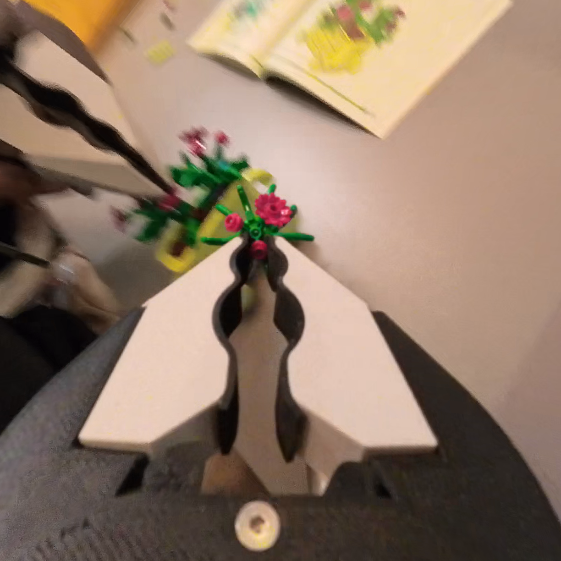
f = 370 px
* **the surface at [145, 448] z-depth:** 0.063 m
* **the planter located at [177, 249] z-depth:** 0.204 m
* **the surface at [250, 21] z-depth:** 0.302 m
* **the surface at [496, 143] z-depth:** 0.185 m
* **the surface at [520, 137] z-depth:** 0.180 m
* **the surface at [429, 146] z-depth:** 0.201 m
